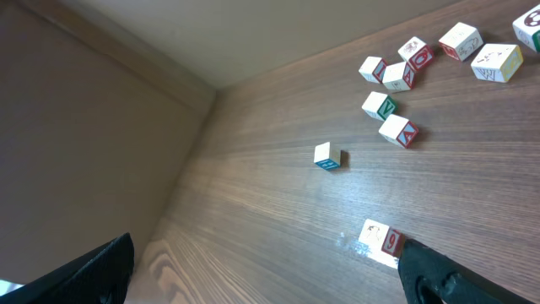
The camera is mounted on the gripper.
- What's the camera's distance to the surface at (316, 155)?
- 43.9 cm
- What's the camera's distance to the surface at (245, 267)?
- 49.6 cm
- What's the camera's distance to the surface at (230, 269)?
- 52.6 cm
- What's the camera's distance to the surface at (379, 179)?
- 37.2 cm
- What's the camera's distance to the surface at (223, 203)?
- 65.7 cm
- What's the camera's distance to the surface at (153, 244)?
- 87.3 cm
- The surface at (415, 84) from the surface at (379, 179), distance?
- 14.9 cm
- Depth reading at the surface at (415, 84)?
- 39.3 cm
